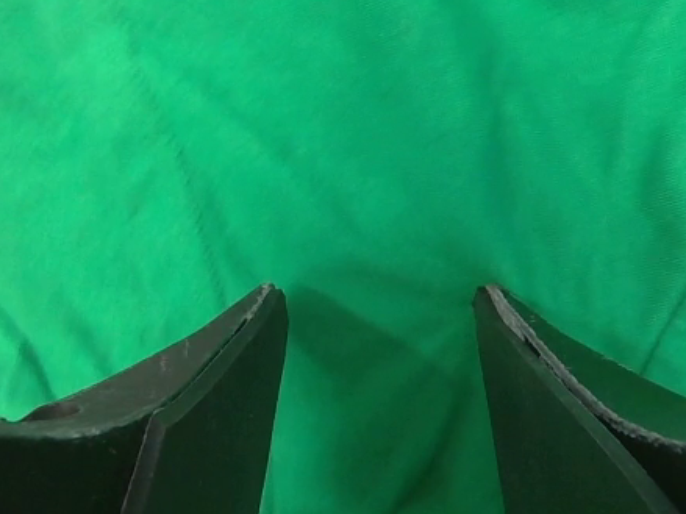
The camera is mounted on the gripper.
Prompt: Can you tell how far the spot at pixel (169, 88) is from the camera in cm?
Response: It's about 16.3 cm away.

Prompt: I'm trying to figure out if the spot at pixel (330, 310) or the spot at pixel (166, 485) is closer to the camera. Which?
Response: Pretty sure it's the spot at pixel (166, 485).

Prompt: Distance from camera to the spot at pixel (86, 346): does it exceed 30 cm? Return a boolean.
Response: False

